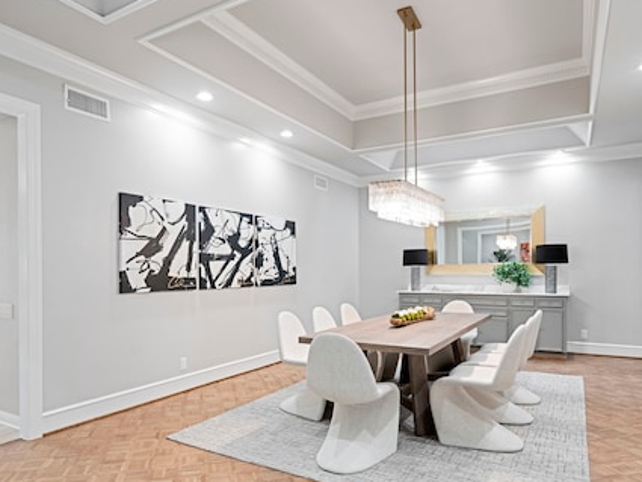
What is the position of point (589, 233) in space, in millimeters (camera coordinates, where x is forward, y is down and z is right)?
(6494, -92, 3643)

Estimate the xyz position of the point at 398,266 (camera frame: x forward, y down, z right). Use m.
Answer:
(7.74, 0.43, 1.25)

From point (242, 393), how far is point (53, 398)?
168 centimetres

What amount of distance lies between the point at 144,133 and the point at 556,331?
18.1 ft

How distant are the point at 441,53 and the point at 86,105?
128 inches

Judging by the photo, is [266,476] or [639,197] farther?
[639,197]

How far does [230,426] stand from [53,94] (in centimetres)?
289

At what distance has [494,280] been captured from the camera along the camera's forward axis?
22.8ft

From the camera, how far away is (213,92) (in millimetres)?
4420

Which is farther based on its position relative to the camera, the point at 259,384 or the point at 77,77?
the point at 259,384

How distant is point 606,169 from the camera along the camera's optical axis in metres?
6.45

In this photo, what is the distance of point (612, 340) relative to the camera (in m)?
6.28

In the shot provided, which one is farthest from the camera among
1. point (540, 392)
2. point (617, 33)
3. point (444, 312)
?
point (444, 312)

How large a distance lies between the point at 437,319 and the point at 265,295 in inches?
88.3

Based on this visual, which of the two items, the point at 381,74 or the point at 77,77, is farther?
the point at 381,74

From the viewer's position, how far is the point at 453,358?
4433 mm

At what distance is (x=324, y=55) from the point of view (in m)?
4.69

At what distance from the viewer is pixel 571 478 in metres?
2.66

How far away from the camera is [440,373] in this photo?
4.03 m

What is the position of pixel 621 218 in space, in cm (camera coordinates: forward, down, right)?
(633, -29, 396)

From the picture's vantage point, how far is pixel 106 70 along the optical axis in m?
3.83

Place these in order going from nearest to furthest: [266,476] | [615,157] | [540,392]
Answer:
1. [266,476]
2. [540,392]
3. [615,157]

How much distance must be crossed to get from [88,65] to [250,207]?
2.37 m
